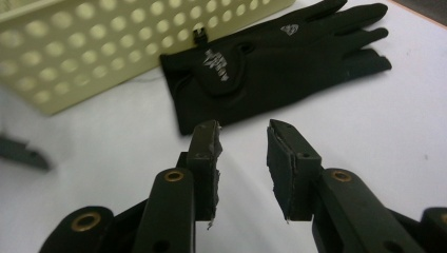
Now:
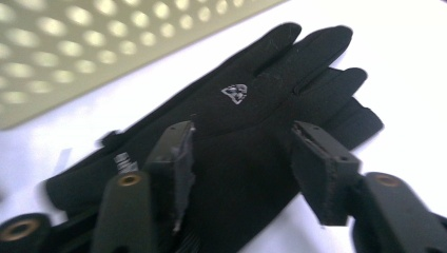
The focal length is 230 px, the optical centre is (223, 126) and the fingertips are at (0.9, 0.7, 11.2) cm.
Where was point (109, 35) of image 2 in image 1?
[156, 31]
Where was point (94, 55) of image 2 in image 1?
[143, 48]
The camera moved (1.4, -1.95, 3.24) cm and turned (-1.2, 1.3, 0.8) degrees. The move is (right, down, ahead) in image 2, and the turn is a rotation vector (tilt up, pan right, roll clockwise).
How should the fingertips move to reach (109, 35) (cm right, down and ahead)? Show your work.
In image 1: (156, 31)
Lens distortion: small
With the camera's turn undone = (156, 31) rotated by (1.2, -1.3, -0.8) degrees = (148, 26)
Parallax in x = 148 − 109 = 39 px
Pixels from centre = 148 − 223 = -75 px
Depth = (focal length × move right − pixels from centre × move ahead) ÷ parallax = (230 × 1.4 − (-75) × 3.24) ÷ 39 = (322 − (-243)) ÷ 39 = 565 ÷ 39 = 14.5 cm
Right of the camera = (x − centre x) × depth ÷ focal length = (109 − 223) × 14.5 ÷ 230 = -7.2 cm
Down from the camera = (y − centre y) × depth ÷ focal length = (35 − 126) × 14.5 ÷ 230 = -5.7 cm
From the fingertips = (right, down, depth) − fingertips = (-7.2, -5.7, 14.5) − (0.9, 0.7, 11.2) = (-8.1, -6.4, 3.3) cm
Would closing now pinch that exact spot? no
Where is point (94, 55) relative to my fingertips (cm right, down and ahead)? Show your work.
In image 1: (143, 48)
Lens distortion: small
With the camera's turn undone = (143, 48) rotated by (1.2, -1.3, -0.8) degrees = (135, 43)
Parallax in x = 135 − 94 = 41 px
Pixels from centre = 135 − 223 = -88 px
Depth = (focal length × move right − pixels from centre × move ahead) ÷ parallax = (230 × 1.4 − (-88) × 3.24) ÷ 41 = (322 − (-285.12)) ÷ 41 = 607.12 ÷ 41 = 14.8 cm
Right of the camera = (x − centre x) × depth ÷ focal length = (94 − 223) × 14.8 ÷ 230 = -8.3 cm
Down from the camera = (y − centre y) × depth ÷ focal length = (55 − 126) × 14.8 ÷ 230 = -4.6 cm
From the fingertips = (right, down, depth) − fingertips = (-8.3, -4.6, 14.8) − (0.9, 0.7, 11.2) = (-9.2, -5.3, 3.6) cm
Would closing now pinch that exact spot? no
